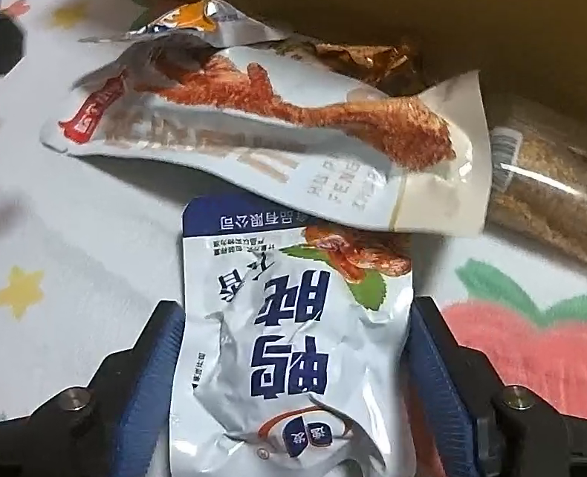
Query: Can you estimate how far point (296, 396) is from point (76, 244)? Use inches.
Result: About 3.7 in, straight-line.
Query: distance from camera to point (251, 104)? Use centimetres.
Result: 15.1 cm or so.
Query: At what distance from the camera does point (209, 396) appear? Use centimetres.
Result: Roughly 11.3 cm from the viewpoint.
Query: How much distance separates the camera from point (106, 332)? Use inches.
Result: It's roughly 5.1 in from the lens.
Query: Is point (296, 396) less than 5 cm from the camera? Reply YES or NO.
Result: NO
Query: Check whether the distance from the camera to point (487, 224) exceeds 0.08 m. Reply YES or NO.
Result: YES
